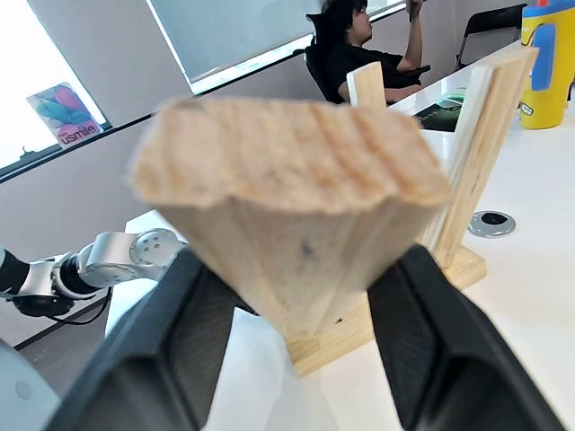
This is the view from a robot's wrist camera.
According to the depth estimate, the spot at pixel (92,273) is 0.333 m from the camera.
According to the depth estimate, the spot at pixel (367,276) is 0.074 m from the camera.
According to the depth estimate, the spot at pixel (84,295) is 0.365 m from the camera.
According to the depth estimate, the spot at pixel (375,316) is 0.081 m from the camera.
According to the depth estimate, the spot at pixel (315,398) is 0.268 m from the camera.
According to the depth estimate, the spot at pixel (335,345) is 0.282 m from the camera.
